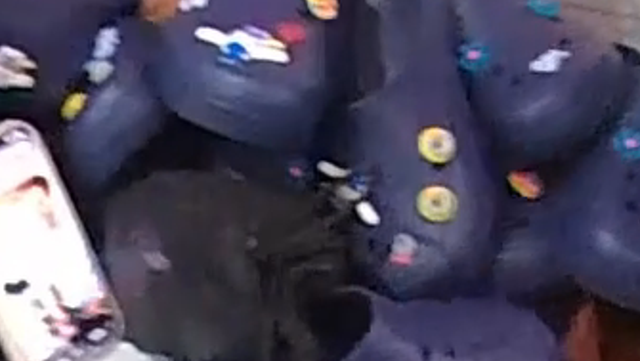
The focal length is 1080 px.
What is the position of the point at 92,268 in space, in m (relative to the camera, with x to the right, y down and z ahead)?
(-0.156, 0.060, 0.762)

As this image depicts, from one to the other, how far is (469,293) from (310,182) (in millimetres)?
137

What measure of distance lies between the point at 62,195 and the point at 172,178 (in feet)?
0.27

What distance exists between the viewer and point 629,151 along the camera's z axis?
75.9cm

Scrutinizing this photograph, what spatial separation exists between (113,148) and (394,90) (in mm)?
196

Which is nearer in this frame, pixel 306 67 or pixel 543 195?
pixel 306 67

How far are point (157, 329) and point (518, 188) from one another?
29.7 centimetres

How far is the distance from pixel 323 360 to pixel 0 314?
214 millimetres

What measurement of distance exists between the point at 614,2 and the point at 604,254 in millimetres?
1287

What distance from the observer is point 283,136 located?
2.377 ft

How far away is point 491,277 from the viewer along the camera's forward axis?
0.77m

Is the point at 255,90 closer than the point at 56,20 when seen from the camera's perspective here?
Yes

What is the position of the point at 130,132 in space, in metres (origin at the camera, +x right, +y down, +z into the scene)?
(-0.127, -0.033, 0.742)

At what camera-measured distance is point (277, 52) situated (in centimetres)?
70.6

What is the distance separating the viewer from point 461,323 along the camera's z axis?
701mm

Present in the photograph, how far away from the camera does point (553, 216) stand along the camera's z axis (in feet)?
2.61

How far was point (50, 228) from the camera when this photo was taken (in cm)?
74.3

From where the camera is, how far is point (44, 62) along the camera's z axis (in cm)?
78.2

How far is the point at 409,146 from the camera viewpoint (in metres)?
0.76

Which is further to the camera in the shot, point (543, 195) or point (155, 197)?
point (543, 195)

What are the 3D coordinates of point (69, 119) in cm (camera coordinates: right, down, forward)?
(-17.3, -4.3, 76.8)
